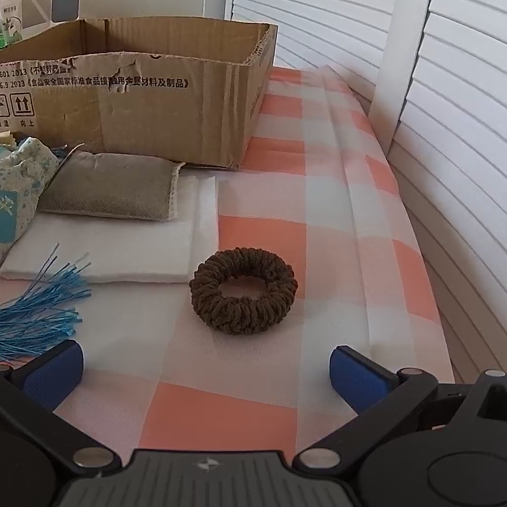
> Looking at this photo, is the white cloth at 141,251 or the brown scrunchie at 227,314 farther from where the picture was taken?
the white cloth
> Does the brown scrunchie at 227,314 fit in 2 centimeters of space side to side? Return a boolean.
false
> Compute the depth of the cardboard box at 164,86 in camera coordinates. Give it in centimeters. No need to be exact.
22 centimeters
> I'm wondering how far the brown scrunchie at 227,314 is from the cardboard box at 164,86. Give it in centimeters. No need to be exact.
15 centimeters
